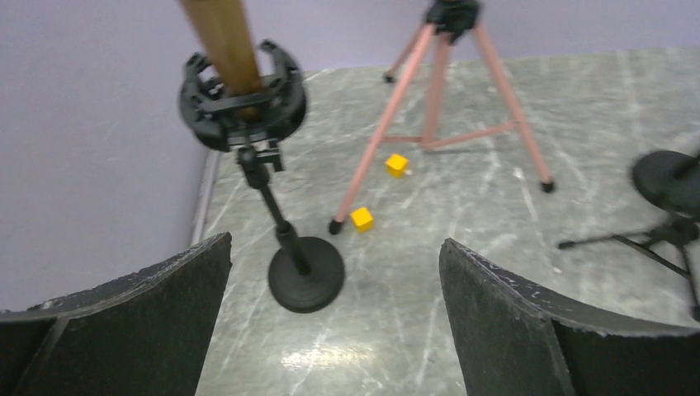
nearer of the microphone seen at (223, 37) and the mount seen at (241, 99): the microphone
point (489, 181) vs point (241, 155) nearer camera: point (241, 155)
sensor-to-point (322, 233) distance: 544 mm
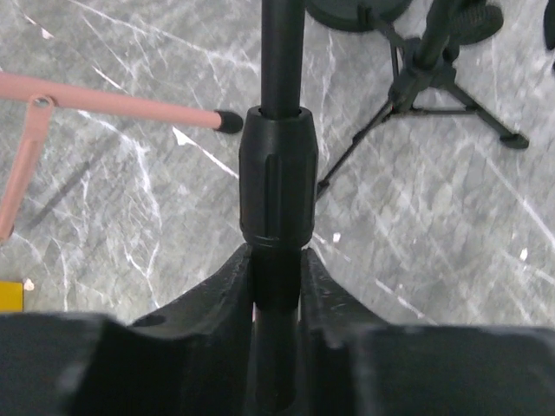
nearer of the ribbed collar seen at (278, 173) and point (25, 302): the ribbed collar seen at (278, 173)
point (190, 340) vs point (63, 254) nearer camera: point (190, 340)
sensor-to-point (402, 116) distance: 311 mm
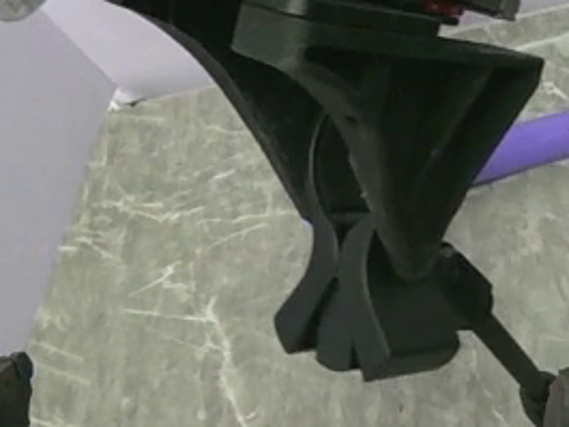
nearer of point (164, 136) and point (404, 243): point (404, 243)
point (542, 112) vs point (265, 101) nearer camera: point (265, 101)
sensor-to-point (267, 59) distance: 219 mm
